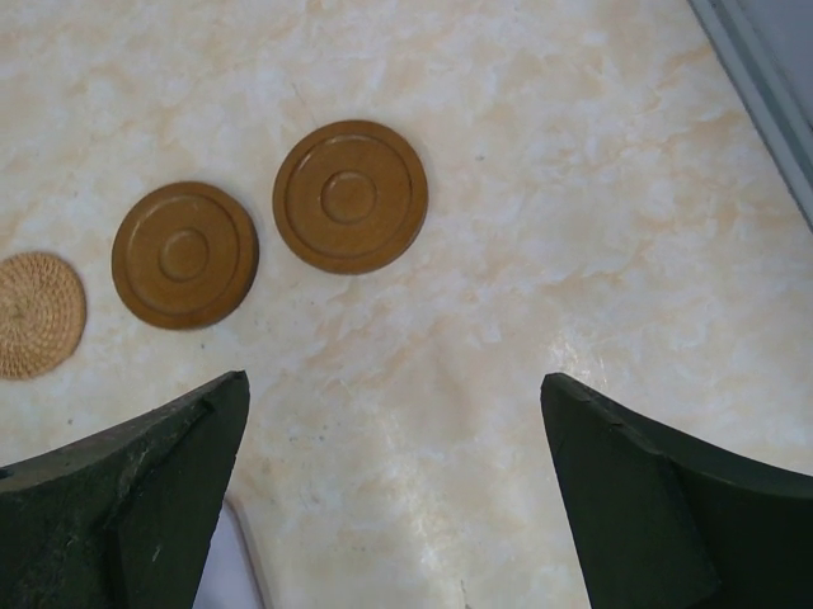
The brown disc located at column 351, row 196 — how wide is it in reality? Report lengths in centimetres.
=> 10.8 centimetres
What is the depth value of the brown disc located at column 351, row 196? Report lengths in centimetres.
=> 34.5 centimetres
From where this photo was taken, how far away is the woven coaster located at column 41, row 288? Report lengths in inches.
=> 14.7 inches
